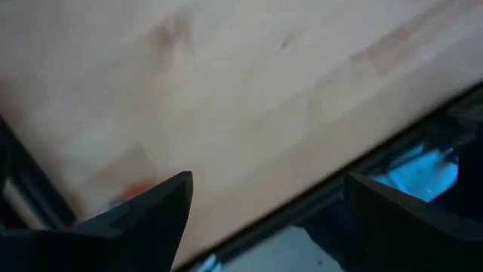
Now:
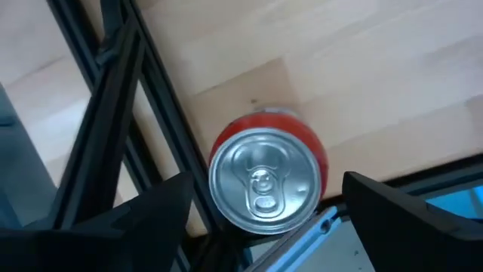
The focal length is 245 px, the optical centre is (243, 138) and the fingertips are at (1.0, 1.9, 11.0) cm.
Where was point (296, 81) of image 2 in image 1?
[154, 159]
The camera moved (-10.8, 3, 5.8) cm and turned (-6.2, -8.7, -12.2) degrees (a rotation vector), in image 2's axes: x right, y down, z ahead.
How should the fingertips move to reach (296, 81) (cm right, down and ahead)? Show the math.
Match in image 1: (154, 159)
Lens distortion: small
Without the rotation = (154, 159) rotated by (6.2, 8.7, 12.2) degrees = (194, 118)
Parallax in x = 194 - 296 = -102 px
Pixels from centre = 194 - 243 = -49 px
Depth = (focal length * move right - pixels from centre * move ahead) / parallax = (245 * (-10.8) - (-49) * 5.8) / (-102) = (-2646 - (-284.2)) / (-102) = -2361.8 / (-102) = 23.2 cm
Right of the camera = (x - centre x) * depth / focal length = (296 - 243) * 23.2 / 245 = 5.0 cm
Down from the camera = (y - centre y) * depth / focal length = (81 - 138) * 23.2 / 245 = -5.4 cm
From the fingertips = (right, down, depth) - fingertips = (5.0, -5.4, 23.2) - (1.0, 1.9, 11.0) = (4.0, -7.3, 12.2) cm
Between the fingers? no
